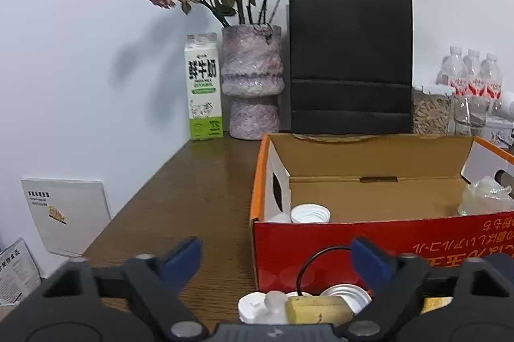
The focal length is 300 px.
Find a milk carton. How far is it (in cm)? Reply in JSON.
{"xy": [201, 49], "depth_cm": 59.3}
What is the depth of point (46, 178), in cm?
83.5
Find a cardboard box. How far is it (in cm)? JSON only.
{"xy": [395, 190], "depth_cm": 40.1}
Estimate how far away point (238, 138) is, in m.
0.653
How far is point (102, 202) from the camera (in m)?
0.852
